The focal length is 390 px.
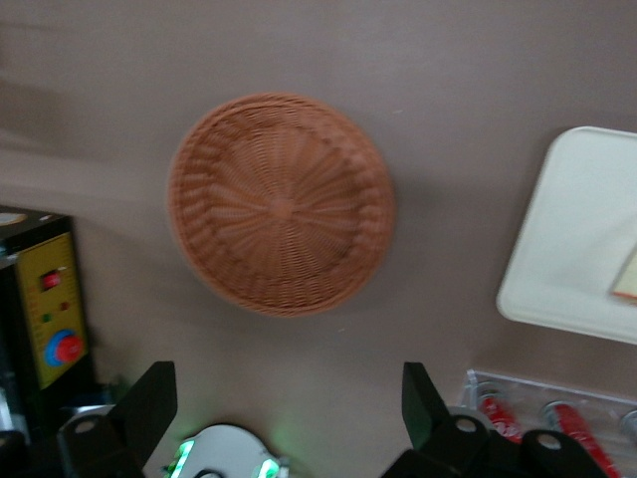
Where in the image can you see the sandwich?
(627,277)

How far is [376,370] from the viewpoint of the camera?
0.618 m

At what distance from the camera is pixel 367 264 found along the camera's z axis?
1.658 ft

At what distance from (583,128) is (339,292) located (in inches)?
13.97

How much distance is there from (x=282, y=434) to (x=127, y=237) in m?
0.436

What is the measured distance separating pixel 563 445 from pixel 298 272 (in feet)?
1.575

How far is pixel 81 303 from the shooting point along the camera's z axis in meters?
0.648

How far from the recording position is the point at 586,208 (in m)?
0.483

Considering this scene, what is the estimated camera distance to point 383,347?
601 millimetres

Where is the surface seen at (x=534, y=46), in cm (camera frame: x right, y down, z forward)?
(24.2, -22.4, 43.4)

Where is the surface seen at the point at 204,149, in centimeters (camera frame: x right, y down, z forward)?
(-15.2, -12.3, 50.1)

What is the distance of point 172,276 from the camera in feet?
2.022

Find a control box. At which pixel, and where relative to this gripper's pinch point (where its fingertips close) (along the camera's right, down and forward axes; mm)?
(50,310), offset (-396, 47, 414)

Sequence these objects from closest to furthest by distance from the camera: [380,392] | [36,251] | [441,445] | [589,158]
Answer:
[441,445], [589,158], [36,251], [380,392]

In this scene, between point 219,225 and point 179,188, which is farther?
point 219,225

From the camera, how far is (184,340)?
0.657 m

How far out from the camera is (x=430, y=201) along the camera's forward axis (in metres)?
0.512

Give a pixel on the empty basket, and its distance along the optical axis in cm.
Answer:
(281, 204), 53.7 cm

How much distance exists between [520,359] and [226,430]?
0.505m

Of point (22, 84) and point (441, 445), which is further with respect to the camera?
point (22, 84)

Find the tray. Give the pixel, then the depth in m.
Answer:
(567, 240), 0.500 m
